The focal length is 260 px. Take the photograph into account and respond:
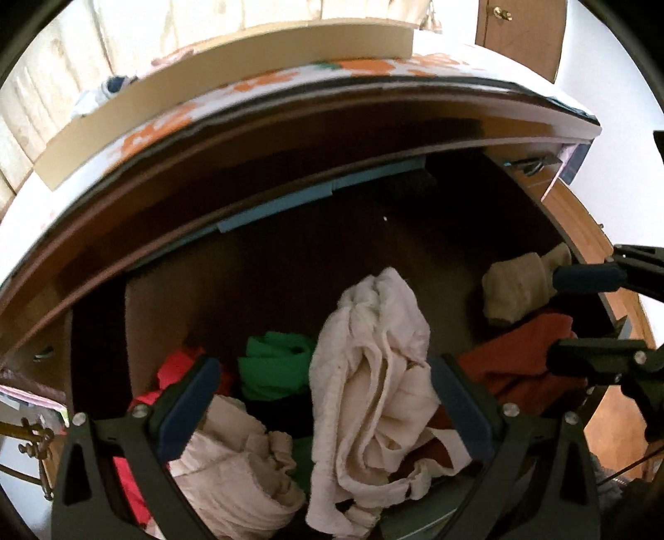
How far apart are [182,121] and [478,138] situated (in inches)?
7.78

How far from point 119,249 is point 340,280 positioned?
171 mm

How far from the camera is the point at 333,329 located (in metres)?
0.143

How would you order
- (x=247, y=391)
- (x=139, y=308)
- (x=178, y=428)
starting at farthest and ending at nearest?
(x=139, y=308), (x=247, y=391), (x=178, y=428)

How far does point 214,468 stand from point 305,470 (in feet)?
0.174

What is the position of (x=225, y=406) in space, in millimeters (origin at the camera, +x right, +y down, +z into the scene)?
(-55, 68, 122)

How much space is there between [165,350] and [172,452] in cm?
16.6

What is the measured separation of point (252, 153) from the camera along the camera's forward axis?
3.87 inches

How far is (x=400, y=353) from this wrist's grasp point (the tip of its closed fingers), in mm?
40

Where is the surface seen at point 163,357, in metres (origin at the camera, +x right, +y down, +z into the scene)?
(-0.148, 0.067, 0.192)

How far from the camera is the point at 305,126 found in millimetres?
97

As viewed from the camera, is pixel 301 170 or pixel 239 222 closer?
pixel 301 170

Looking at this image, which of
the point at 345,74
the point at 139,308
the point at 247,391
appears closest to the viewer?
the point at 345,74

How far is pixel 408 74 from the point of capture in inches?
3.69

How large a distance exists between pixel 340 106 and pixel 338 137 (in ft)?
0.058

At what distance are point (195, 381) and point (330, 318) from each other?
88 millimetres

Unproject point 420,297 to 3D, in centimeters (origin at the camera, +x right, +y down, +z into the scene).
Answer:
(8.2, 1.1, 20.6)

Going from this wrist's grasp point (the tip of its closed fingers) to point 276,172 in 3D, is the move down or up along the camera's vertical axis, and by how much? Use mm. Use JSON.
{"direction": "up", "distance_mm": 90}

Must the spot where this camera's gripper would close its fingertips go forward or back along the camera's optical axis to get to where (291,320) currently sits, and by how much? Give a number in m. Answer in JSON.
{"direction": "forward", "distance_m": 0.073}

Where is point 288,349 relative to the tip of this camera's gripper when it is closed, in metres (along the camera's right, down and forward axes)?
(-0.023, 0.007, 0.027)

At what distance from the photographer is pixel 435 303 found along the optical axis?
0.663 ft

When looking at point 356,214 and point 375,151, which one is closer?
point 375,151

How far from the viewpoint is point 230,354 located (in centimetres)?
19.2

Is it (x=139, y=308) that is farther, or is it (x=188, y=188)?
(x=139, y=308)

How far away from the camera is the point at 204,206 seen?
0.114 meters

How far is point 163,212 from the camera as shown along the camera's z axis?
0.335 feet

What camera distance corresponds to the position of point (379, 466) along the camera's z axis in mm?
103
